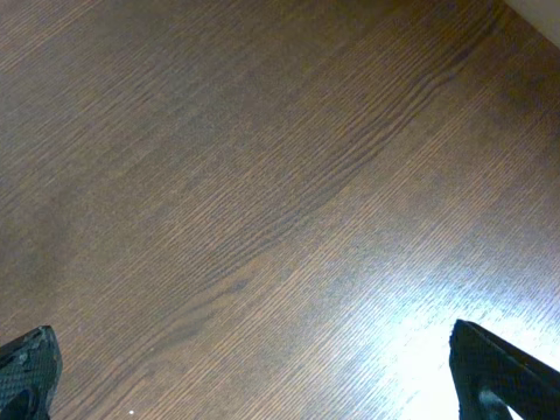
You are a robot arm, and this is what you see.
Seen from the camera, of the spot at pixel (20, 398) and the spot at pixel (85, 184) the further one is the spot at pixel (85, 184).
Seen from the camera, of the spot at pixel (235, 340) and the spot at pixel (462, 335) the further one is the spot at pixel (235, 340).
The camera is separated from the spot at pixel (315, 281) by 12.1 inches.
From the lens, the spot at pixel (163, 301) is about 11.3 inches away.
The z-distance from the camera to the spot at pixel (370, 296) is 12.3 inches.
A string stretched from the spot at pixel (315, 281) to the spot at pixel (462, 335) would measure 8.7 inches.
